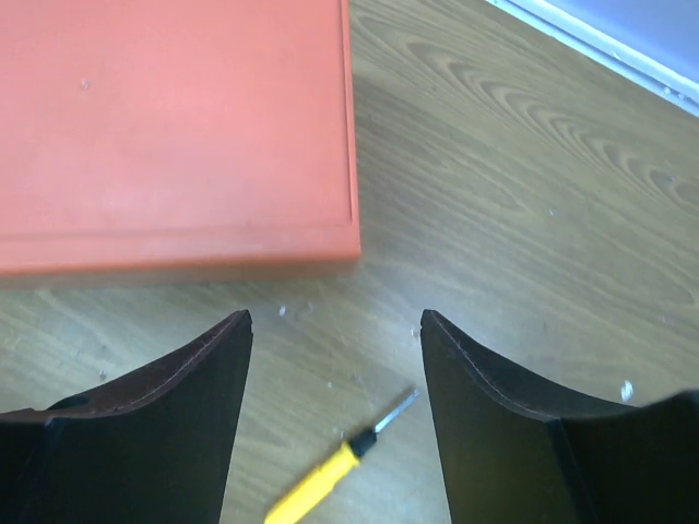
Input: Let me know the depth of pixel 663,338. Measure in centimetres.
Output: 32.4
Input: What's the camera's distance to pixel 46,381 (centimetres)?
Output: 31.2
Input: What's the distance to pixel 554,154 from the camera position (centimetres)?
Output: 33.3
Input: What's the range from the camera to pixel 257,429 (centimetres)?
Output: 31.2
